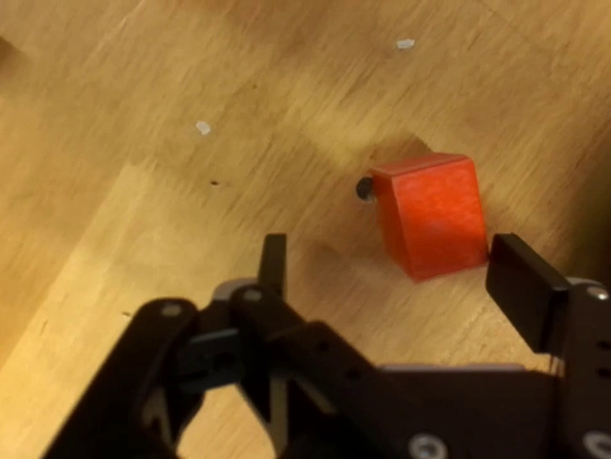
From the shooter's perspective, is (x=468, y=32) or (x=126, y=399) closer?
(x=126, y=399)

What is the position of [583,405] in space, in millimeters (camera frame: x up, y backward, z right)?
(-28, -76, 45)

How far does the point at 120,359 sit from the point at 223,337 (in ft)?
0.08

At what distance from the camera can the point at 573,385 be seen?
3.16 inches

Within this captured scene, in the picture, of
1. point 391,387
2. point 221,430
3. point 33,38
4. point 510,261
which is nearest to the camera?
point 391,387

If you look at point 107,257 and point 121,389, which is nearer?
point 121,389

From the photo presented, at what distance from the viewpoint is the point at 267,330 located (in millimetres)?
101

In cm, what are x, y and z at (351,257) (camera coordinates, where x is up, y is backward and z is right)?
(-1.1, -19.1, 1.9)

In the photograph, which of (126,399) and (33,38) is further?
(33,38)

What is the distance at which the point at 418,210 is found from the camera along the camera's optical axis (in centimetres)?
15.3

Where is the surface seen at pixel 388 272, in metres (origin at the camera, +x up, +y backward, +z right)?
(-0.018, -0.192, 0.034)

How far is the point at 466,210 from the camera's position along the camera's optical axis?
0.15 metres

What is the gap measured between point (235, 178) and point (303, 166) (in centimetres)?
2.7

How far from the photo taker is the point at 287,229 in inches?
7.39

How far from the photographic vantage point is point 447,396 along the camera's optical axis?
0.09m

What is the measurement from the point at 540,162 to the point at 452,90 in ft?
0.15

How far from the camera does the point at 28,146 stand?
180 mm

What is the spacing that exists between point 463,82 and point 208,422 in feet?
0.57

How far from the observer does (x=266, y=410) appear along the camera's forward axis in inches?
4.37

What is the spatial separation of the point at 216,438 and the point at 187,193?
0.10 meters

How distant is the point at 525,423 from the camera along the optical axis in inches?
3.16

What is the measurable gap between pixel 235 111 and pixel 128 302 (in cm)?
8.8

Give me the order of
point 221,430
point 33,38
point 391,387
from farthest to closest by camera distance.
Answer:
point 221,430 > point 33,38 > point 391,387
